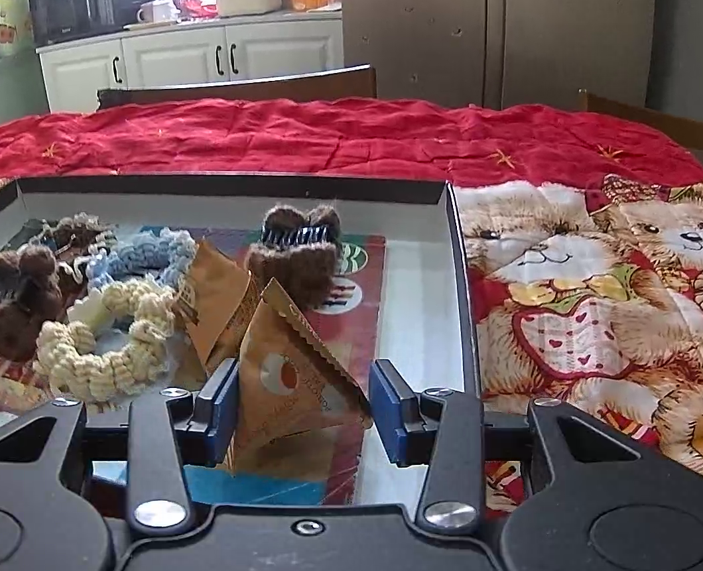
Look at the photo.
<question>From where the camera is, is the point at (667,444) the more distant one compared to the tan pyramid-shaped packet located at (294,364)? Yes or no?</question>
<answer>Yes.</answer>
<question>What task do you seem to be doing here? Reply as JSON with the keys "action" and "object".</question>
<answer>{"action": "grasping or placing", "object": "brown pyramid-shaped packet"}</answer>
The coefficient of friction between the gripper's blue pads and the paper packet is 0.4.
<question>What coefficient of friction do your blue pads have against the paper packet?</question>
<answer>The coefficient of friction is 0.4.</answer>
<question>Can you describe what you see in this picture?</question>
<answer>A black gripper reaches into a shallow, dark-rimmed box holding brown pyramid-shaped packets, fuzzy hair clips and scrunchie-like rings, on a table with a red cloth and a bear-print fabric.</answer>
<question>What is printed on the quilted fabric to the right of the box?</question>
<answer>Teddy bears</answer>
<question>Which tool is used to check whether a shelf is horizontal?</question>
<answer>A spirit level</answer>
